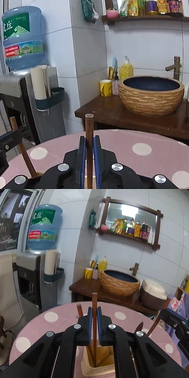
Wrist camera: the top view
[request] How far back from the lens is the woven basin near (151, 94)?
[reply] ~58.6cm
